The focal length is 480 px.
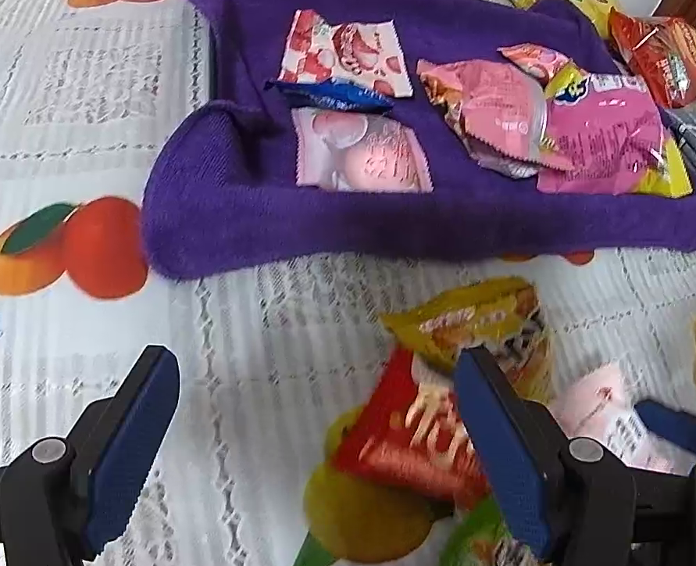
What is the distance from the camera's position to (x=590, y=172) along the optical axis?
0.269 m

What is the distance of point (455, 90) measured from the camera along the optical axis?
26.0cm

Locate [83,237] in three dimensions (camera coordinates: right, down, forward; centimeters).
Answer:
(-11.7, -1.8, 19.0)

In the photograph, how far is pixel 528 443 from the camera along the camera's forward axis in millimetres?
82

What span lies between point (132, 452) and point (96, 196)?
15.9cm

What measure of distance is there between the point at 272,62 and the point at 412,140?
0.344 ft

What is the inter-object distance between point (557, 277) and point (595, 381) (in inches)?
2.66

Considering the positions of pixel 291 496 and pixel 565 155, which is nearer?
pixel 291 496

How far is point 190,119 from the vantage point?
0.614 feet

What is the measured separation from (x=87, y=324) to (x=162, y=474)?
67mm

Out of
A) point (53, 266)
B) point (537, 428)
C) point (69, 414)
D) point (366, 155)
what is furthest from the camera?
point (366, 155)

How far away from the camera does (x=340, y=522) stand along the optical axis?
0.163m

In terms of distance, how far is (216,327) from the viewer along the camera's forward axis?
7.47 inches

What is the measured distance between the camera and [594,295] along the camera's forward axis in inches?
9.81

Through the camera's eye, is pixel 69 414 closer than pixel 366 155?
Yes

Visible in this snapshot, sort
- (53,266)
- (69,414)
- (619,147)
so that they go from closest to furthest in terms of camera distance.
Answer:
(69,414) < (53,266) < (619,147)

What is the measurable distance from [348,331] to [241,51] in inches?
7.29

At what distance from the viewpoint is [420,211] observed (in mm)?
203

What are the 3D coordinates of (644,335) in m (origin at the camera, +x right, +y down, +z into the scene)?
(0.174, 0.035, 0.244)

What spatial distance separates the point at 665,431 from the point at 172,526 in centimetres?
22.4

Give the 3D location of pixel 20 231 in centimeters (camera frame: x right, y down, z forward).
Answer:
(-15.0, -2.0, 18.3)

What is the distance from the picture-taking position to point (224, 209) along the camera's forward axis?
0.178 meters

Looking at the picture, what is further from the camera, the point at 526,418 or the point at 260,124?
the point at 260,124
